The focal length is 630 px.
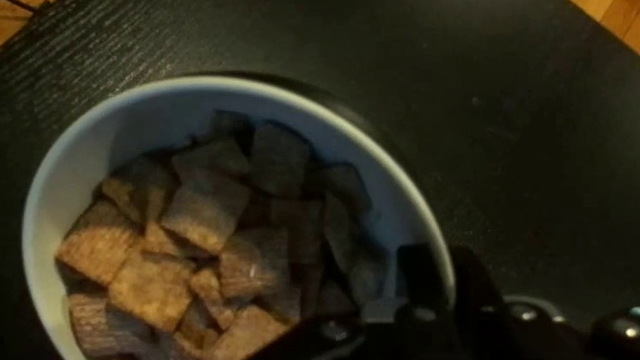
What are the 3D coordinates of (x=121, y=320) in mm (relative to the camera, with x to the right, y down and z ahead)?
(-59, 42, 187)

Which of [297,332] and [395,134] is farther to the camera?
[395,134]

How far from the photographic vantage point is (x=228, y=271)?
18.1cm

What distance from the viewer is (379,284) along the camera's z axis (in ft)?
0.608

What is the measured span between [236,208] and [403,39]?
0.227 m

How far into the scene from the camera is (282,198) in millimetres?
184

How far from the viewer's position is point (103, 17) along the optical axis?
1.101ft

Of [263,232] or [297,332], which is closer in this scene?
[297,332]

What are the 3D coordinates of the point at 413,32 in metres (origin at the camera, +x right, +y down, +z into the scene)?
(0.056, -0.088, 0.381)

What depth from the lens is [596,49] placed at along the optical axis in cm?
41.2

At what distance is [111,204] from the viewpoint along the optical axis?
18.7 cm

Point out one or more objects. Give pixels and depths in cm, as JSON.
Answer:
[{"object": "cereal squares", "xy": [194, 248], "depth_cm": 18.4}]

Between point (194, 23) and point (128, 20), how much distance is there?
0.034 metres

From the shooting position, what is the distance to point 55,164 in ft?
0.547

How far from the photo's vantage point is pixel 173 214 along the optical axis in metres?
0.180

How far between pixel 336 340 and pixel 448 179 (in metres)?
0.247

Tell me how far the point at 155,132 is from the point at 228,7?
19.4 cm

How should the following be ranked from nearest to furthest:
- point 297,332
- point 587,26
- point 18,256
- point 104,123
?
point 297,332 → point 104,123 → point 18,256 → point 587,26
